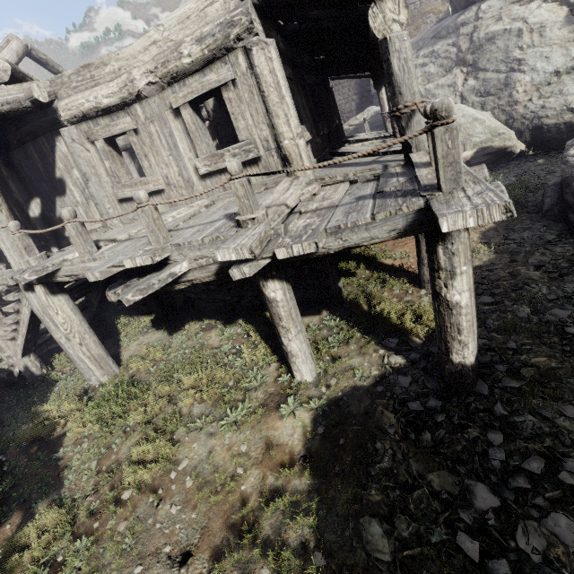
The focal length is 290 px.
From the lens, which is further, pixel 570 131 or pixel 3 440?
pixel 570 131

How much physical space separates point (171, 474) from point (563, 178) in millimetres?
8701

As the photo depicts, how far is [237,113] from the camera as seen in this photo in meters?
5.09

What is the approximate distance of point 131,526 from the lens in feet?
11.4

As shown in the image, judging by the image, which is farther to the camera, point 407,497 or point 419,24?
point 419,24

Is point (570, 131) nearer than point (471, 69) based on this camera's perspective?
Yes

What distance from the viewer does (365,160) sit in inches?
250

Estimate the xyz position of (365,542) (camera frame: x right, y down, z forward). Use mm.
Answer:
(751, 2441, 2746)

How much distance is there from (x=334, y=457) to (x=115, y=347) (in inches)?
260

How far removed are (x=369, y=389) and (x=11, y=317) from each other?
7.38 meters

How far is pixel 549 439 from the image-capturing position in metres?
2.99

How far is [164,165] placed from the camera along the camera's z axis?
6051 millimetres

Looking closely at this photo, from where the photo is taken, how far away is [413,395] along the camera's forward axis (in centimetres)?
385

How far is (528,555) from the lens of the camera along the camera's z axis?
2352mm

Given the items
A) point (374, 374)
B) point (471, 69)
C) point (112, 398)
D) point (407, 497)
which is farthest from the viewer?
point (471, 69)

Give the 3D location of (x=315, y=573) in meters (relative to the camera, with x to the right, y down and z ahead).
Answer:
(0.26, 2.61, 2.62)

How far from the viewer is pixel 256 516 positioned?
3219 mm

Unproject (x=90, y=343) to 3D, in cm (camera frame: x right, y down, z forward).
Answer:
(-413, 119, 602)

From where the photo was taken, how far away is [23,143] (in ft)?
22.1

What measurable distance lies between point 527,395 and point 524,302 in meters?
1.88

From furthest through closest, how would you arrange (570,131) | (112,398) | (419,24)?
(419,24) → (570,131) → (112,398)

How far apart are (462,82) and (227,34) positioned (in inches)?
471

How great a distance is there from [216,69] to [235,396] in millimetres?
5515
